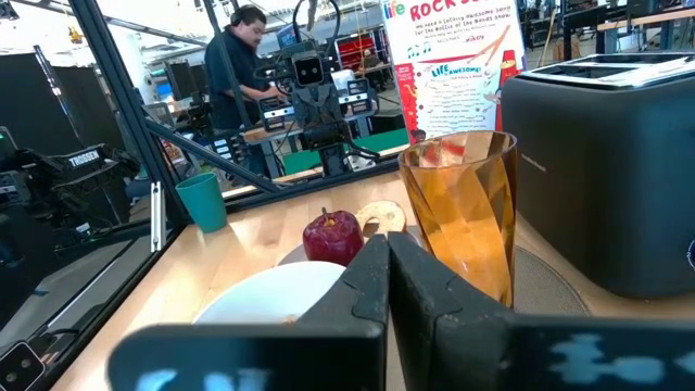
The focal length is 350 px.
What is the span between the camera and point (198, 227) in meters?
0.741

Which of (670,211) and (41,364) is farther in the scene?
(41,364)

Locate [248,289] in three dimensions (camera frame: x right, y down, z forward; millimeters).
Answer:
(-93, 89, 330)

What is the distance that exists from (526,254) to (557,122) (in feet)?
0.485

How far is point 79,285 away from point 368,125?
171.2cm

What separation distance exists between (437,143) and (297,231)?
34.7 centimetres

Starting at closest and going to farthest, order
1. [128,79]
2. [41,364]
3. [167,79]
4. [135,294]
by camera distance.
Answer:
[41,364], [135,294], [128,79], [167,79]

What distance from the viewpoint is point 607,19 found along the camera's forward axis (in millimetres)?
3348

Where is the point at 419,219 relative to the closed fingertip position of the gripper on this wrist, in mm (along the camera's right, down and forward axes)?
(49, 2, 180)

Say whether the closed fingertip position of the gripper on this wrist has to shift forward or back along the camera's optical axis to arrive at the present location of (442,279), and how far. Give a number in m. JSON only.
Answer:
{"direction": "back", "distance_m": 0.036}

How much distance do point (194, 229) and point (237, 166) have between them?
0.517 ft

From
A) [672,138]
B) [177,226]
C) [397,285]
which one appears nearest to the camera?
[397,285]

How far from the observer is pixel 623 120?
0.795 feet

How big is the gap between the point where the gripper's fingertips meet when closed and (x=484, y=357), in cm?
6.7

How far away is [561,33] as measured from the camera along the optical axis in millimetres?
3779

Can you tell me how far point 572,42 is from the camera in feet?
12.616

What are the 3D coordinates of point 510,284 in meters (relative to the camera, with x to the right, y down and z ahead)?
(0.138, 0.076, 0.296)

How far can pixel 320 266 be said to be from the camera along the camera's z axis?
0.331m

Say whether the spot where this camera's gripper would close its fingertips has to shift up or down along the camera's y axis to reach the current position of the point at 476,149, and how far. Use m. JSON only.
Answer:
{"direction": "up", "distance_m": 0.056}

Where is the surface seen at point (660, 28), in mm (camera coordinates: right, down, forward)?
(2669, -1409, 2980)

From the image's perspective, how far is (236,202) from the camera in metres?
0.767

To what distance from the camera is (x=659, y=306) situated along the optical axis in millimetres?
276

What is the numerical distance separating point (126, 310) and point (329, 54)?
0.503m

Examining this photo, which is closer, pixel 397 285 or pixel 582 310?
pixel 397 285

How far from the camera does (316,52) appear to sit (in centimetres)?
57.7

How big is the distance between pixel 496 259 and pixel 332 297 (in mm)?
237

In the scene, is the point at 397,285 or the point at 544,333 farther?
the point at 397,285
